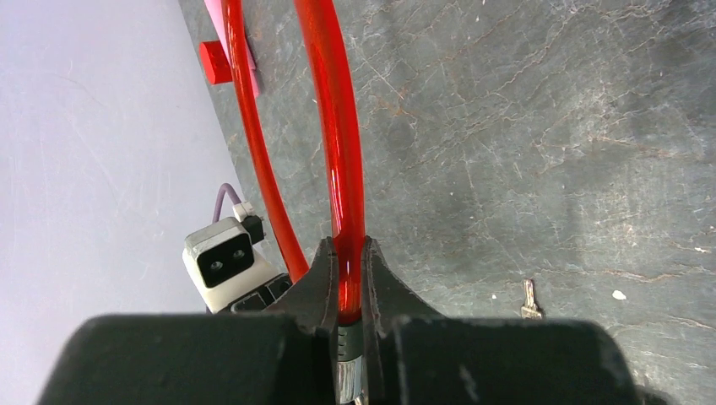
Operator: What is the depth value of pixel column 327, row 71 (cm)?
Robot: ~11.6cm
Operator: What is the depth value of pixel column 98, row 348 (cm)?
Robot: ~3.2cm
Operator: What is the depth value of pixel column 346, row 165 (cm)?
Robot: ~12.4cm
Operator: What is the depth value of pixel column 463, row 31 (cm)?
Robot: ~25.3cm
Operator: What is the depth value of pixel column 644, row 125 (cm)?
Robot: ~19.3cm
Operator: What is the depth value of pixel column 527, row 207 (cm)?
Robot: ~26.2cm
